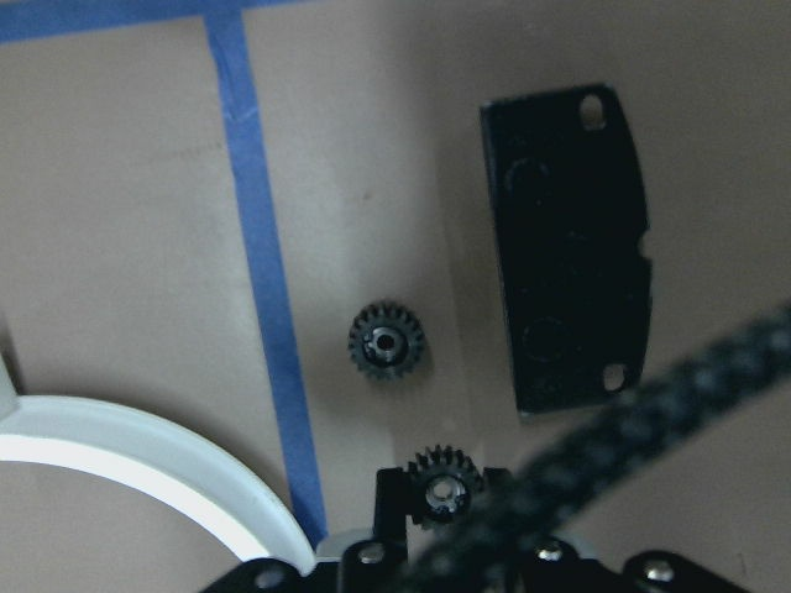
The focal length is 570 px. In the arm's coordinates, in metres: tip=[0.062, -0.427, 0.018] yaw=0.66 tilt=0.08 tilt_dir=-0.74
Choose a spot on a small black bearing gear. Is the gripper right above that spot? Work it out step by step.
Small black bearing gear: pixel (386, 334)
Spot straight below the gripper: (437, 466)
Error right in the picture ≈ -0.014 m
Error up in the picture ≈ 0.047 m
Picture right, in the arm's axes = (cos(yaw), sin(yaw)) = (cos(0.66), sin(0.66)) = (0.790, 0.613)
Picture up, in the arm's axes = (-sin(yaw), cos(yaw)) = (-0.613, 0.790)
Move = error right × picture right + error up × picture up = -0.014 × (0.790, 0.613) + 0.047 × (-0.613, 0.790) = (-0.040, 0.029) m
Goal = tip + move = (0.062, -0.427) + (-0.040, 0.029) = (0.022, -0.398) m
Length of the move = √((-0.040)² + 0.029²) = 0.049 m
Lined up (within 0.02 m)? 0.049 ≥ 0.02, so no
